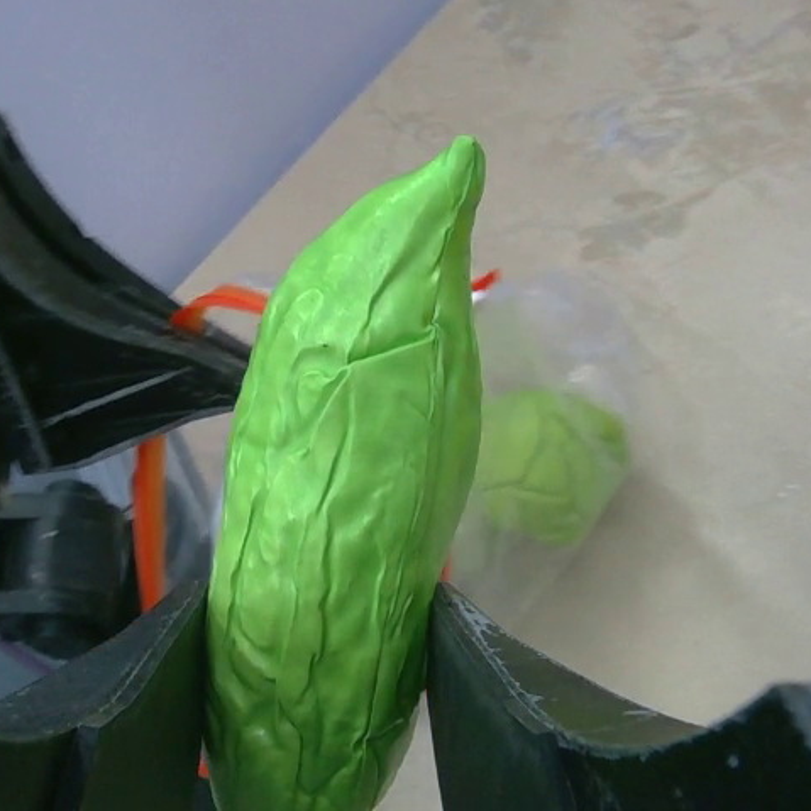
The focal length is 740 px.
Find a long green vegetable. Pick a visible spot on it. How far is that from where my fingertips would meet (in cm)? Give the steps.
Where the fingertips would meet: pixel (317, 595), depth ≈ 14.6 cm
Long green vegetable: pixel (359, 403), depth ≈ 11.9 cm
Ahead = object depth - fingertip depth = 11.9 - 14.6 = -2.7 cm
Right of the fingertips ≈ 0.7 cm
Down from the fingertips ≈ -3.8 cm
Total distance = √(ahead² + right² + down²) = √((-2.7)² + 0.7² + (-3.8)²) = 4.7 cm
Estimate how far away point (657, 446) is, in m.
0.37
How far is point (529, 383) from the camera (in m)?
0.42
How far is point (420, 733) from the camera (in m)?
0.38
